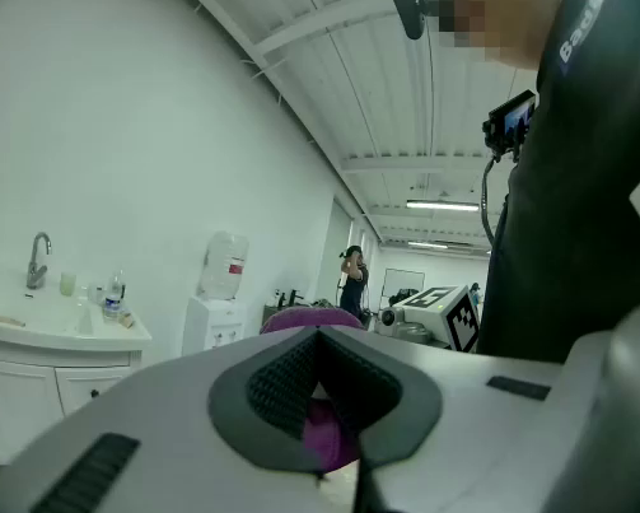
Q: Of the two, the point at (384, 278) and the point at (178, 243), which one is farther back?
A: the point at (384, 278)
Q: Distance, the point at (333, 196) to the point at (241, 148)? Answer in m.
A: 1.89 metres
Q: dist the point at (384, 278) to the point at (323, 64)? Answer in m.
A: 5.09 metres
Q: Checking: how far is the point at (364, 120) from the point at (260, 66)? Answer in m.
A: 1.28 metres
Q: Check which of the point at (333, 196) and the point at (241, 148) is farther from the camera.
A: the point at (333, 196)
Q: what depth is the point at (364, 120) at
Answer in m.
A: 1.87 metres
